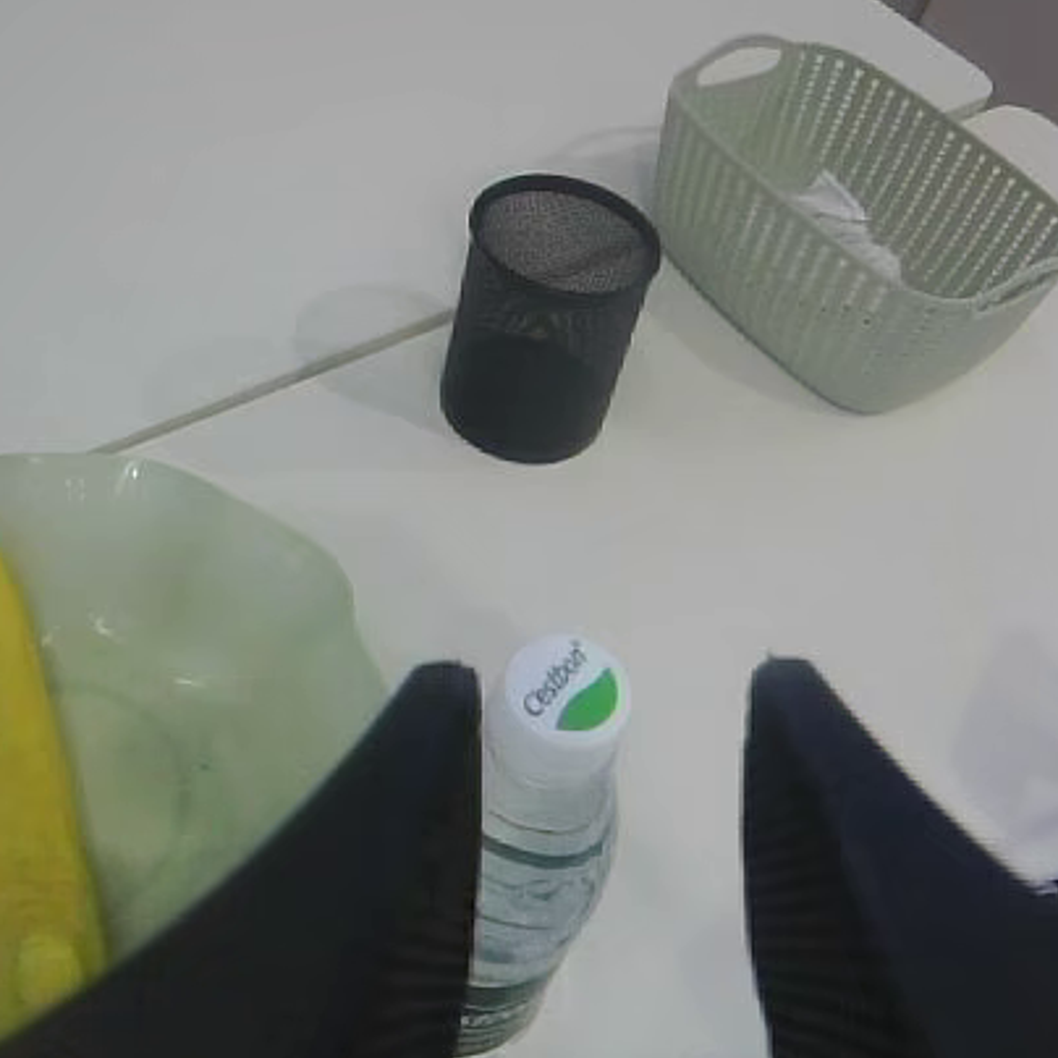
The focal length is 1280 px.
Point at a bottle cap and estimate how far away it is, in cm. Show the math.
Position in the image: (556, 708)
Opposite edges: (556, 637), (556, 784)
Span in the image = 784 − 637 = 147 px
Physical span ≈ 3.3 cm
Depth = focal length × physical span ÷ span in the image = 1280 × 3.3 ÷ 147 = 28.7 cm
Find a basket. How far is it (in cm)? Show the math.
Position in the image: (983, 242)
Opposite edges: (678, 77), (994, 348)
Span in the image = √((994 − 678)² + (348 − 77)²) = 416 px
Physical span ≈ 21.7 cm
Depth = focal length × physical span ÷ span in the image = 1280 × 21.7 ÷ 416 = 66.8 cm
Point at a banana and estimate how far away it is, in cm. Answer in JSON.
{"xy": [17, 865], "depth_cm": 37.3}
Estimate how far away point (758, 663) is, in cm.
53.9
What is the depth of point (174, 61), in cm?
74.7
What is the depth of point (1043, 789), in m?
0.529
